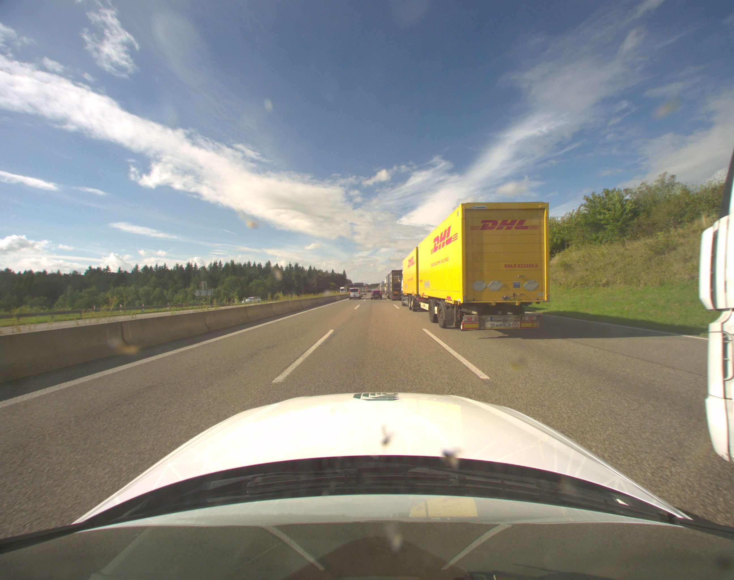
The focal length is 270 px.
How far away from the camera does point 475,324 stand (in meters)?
8.35

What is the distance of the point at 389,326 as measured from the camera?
1137 centimetres

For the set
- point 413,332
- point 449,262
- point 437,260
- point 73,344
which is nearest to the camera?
point 73,344

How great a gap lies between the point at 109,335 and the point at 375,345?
674 cm

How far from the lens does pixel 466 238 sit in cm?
804

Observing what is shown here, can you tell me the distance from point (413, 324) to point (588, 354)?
6.53 metres

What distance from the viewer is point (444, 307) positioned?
10.5 meters

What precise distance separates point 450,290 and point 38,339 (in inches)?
395

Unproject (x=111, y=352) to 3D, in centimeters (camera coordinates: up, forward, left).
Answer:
(-154, 675, 641)

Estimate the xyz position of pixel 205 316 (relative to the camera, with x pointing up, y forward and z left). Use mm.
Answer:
(-1102, 10834, 6590)

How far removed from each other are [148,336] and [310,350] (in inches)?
203

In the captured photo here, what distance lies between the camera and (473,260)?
804 cm

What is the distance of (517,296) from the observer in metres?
8.05

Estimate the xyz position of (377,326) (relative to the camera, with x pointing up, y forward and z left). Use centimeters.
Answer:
(-155, 1116, -23)

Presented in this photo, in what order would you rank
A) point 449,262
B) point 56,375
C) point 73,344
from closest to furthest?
point 56,375
point 73,344
point 449,262

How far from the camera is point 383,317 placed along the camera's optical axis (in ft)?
49.8

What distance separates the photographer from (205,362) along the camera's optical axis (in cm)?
588

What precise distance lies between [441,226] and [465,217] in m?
2.43

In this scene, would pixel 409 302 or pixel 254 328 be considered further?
pixel 409 302

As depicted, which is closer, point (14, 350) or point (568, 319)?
point (14, 350)

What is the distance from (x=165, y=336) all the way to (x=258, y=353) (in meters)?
4.28

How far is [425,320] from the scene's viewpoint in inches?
528

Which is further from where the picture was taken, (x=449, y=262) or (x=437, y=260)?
(x=437, y=260)
